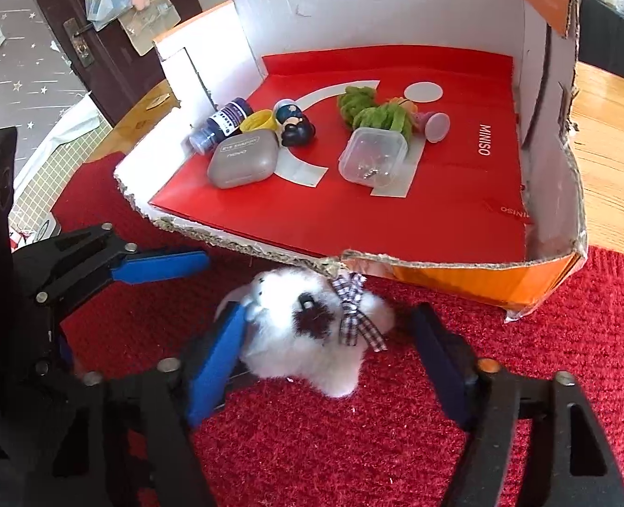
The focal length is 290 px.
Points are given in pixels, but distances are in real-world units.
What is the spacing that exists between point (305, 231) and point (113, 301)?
15.8 cm

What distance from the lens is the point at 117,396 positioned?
2.40 inches

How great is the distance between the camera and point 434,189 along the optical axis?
0.140 metres

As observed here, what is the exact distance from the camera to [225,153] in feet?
0.595

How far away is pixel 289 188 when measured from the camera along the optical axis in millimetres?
173

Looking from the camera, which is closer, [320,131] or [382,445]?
[382,445]

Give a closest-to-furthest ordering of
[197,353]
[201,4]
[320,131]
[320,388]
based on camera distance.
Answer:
[197,353]
[320,388]
[320,131]
[201,4]

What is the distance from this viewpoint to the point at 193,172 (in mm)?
212

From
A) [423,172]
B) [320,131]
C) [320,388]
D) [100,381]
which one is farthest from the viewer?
[320,131]

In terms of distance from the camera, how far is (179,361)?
7.8cm

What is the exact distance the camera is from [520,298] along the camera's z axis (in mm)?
80

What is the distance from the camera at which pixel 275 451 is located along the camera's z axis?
0.340ft

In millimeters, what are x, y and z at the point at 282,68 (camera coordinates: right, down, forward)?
(-33, -196, 259)

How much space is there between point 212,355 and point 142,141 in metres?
0.192

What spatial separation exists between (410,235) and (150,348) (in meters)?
0.160

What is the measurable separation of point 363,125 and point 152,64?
144.8 centimetres

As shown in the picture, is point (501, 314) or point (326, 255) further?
point (326, 255)

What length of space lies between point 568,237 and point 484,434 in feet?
0.208

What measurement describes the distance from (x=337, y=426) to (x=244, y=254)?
0.103 metres

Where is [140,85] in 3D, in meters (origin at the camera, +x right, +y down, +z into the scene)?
(-0.830, -0.769, 1.009)

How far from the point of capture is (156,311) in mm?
161

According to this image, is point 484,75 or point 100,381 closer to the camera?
point 100,381

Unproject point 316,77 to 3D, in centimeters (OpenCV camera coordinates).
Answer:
(0.3, -17.2, 24.5)
